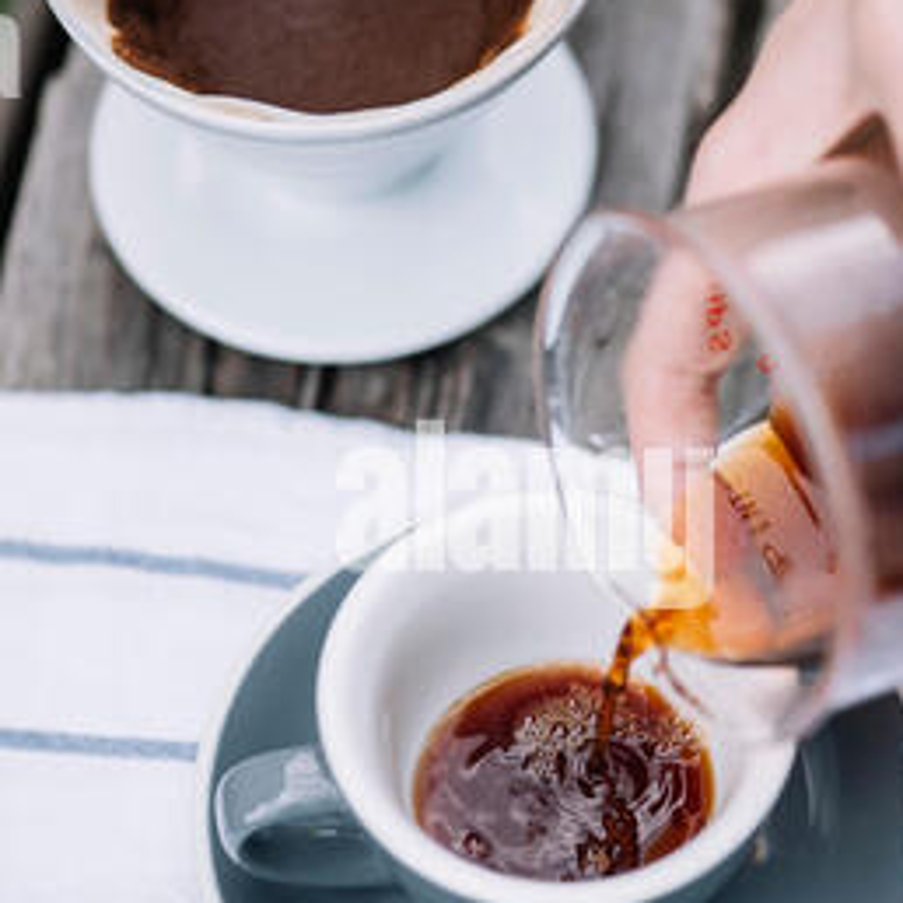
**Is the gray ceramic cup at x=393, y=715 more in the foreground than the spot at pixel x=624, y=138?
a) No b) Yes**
b

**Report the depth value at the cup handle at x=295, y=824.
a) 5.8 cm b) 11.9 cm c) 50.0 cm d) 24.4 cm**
c

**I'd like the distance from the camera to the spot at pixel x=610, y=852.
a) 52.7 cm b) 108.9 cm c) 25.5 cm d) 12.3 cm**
a

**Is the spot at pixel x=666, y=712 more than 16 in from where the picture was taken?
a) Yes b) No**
a

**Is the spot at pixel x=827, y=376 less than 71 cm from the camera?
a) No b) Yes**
b

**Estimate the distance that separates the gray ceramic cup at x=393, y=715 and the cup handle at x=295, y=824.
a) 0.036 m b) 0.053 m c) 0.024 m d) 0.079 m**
a

